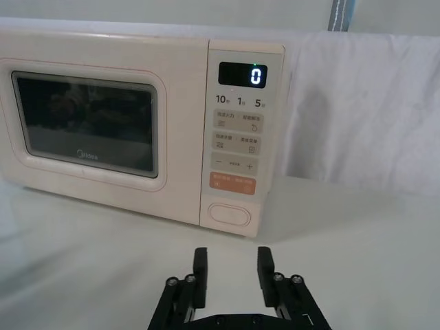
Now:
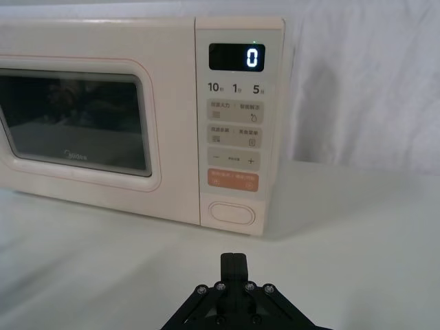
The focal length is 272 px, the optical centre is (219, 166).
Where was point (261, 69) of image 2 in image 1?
[263, 86]
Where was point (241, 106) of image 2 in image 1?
[244, 117]
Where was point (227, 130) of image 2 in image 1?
[230, 137]
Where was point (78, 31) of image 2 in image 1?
[105, 45]
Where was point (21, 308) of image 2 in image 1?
[31, 288]
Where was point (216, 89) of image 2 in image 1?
[223, 101]
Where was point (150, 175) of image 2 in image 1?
[156, 176]
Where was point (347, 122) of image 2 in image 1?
[337, 144]
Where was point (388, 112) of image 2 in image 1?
[374, 136]
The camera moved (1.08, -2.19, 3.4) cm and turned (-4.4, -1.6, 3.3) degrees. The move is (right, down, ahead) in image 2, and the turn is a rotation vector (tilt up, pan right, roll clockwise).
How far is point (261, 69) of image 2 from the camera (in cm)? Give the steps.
Match in image 1: (263, 86)
Lens distortion: small
Without the rotation = (263, 86) rotated by (4.4, 1.6, -3.3) degrees = (267, 60)
Disparity in y = 60 - 69 = -9 px, too small to triangulate
Depth: about 25.1 cm
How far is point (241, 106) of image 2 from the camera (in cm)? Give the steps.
Match in image 1: (244, 117)
Lens distortion: small
Without the rotation = (244, 117) rotated by (4.4, 1.6, -3.3) degrees = (249, 93)
Disparity in y = 93 - 106 = -13 px
Pixels from centre = 93 - 166 = -73 px
Depth = (focal length * move down - pixels from centre * move ahead) / disparity = (272 * (-2.19) - (-73) * 3.4) / (-13) = (-595.68 - (-248.2)) / (-13) = -347.48 / (-13) = 26.7 cm
